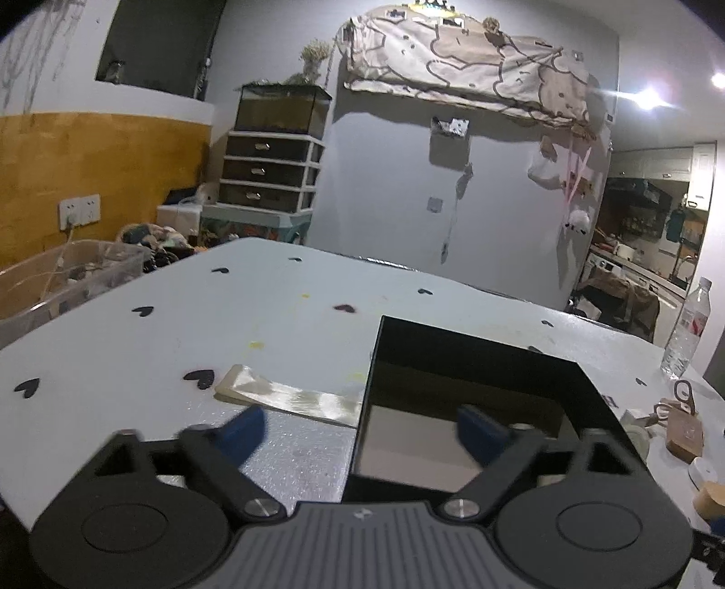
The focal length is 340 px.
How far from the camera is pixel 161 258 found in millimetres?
854

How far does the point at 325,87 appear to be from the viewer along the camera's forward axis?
1.085 metres

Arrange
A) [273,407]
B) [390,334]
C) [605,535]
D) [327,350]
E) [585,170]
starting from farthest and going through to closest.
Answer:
[585,170] > [327,350] > [390,334] > [273,407] > [605,535]

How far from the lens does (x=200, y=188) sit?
1.202 meters

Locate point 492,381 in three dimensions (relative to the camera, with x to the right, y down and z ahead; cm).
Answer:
(11.8, 4.5, 28.7)

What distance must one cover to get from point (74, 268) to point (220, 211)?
0.617 meters

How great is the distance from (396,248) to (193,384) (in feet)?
3.777

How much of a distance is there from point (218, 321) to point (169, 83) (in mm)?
1273

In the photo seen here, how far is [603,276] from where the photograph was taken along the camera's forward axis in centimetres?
109.5

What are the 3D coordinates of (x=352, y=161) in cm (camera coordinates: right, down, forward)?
(-3.5, -66.2, 120.8)

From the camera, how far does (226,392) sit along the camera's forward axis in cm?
26.0

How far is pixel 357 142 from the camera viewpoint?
117.3 centimetres

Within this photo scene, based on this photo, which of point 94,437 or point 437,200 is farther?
point 437,200

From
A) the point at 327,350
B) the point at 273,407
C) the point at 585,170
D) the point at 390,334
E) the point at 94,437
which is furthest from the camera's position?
the point at 585,170

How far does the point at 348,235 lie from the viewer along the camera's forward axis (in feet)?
4.341

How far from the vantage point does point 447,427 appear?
0.267 meters

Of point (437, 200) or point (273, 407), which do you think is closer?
point (273, 407)

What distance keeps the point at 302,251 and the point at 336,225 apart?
682 mm

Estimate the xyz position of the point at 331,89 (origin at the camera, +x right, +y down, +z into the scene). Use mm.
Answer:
(-121, -953, 1086)

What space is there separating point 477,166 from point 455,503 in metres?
1.318

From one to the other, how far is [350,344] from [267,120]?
3.482ft

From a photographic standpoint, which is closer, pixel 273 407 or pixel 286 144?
pixel 273 407

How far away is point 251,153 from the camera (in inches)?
40.69
